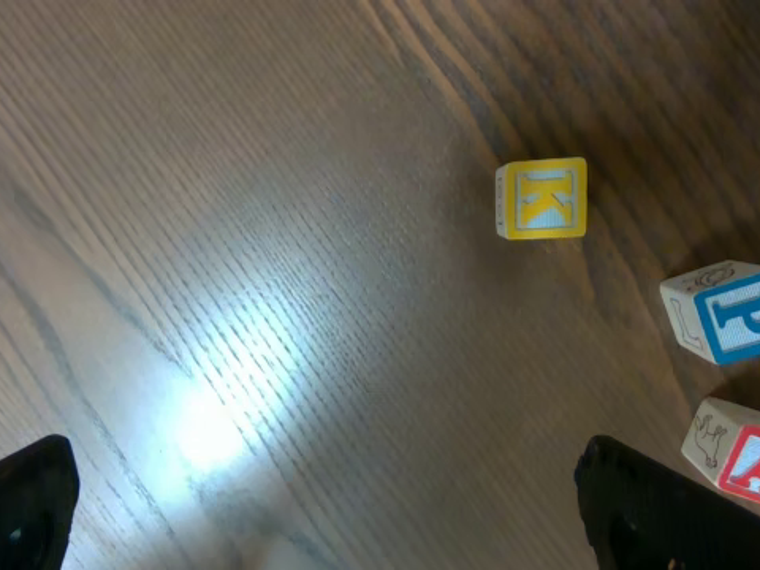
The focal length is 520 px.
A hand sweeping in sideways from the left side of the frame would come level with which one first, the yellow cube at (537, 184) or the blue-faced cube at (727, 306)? The yellow cube
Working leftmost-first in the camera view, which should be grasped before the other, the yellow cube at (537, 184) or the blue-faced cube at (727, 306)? The yellow cube
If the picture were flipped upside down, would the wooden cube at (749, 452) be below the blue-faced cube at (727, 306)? No
